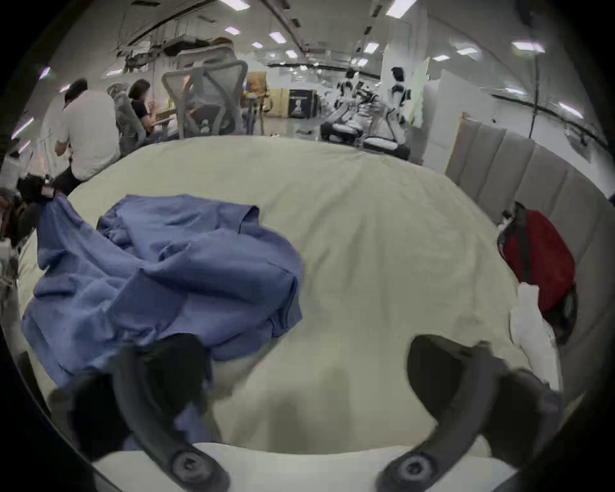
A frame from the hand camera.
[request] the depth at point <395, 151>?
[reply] 2145 millimeters
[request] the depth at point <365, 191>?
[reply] 393 millimeters
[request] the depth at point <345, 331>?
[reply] 160 millimeters
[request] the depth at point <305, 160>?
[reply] 516 millimeters
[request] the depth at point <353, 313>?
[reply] 174 millimeters
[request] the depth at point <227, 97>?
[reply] 745 millimeters
